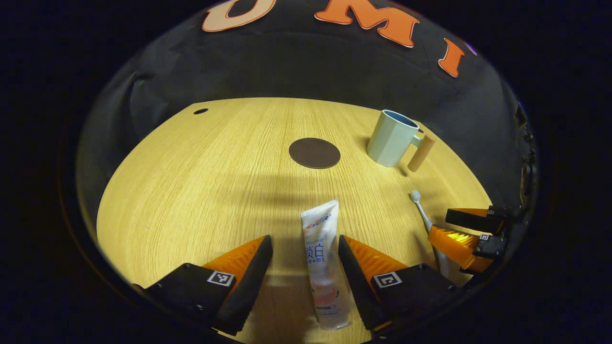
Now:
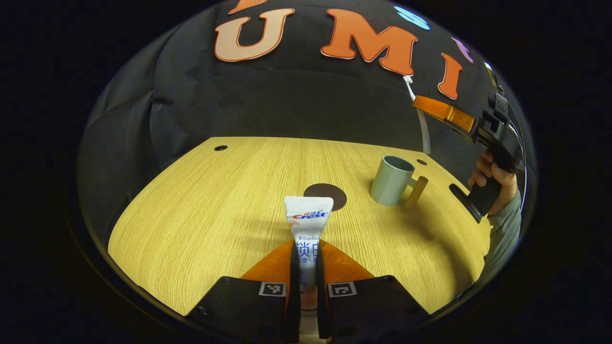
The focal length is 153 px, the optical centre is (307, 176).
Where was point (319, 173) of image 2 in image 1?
[308, 128]
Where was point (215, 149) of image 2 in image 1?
[194, 113]
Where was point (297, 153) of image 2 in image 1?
[284, 109]
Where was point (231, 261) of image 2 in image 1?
[198, 238]
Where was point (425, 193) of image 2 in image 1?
[427, 159]
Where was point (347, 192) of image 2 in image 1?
[340, 148]
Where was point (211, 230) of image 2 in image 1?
[178, 197]
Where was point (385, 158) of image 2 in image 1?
[385, 112]
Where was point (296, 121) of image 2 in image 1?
[283, 79]
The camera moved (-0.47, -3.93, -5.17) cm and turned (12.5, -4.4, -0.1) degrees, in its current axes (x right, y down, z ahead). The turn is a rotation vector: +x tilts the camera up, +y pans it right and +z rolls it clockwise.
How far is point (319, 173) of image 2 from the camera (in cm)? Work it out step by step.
In image 1: (308, 128)
Lens distortion: too large to triangulate
Depth: about 41.8 cm
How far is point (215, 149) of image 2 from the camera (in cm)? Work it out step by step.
In image 1: (194, 113)
Lens distortion: too large to triangulate
Depth: about 51.2 cm
